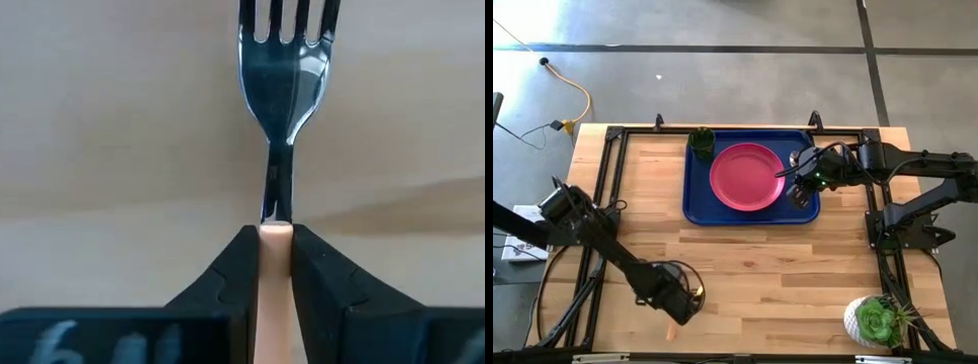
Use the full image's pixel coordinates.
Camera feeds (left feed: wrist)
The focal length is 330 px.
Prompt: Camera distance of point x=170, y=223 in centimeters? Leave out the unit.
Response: 12.5

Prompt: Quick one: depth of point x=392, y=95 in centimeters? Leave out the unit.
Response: 10.8

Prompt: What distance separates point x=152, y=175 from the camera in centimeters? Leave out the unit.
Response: 11.5

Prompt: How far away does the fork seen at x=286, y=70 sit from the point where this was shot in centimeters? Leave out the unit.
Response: 8.7

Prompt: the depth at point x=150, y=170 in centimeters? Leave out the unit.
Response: 11.4

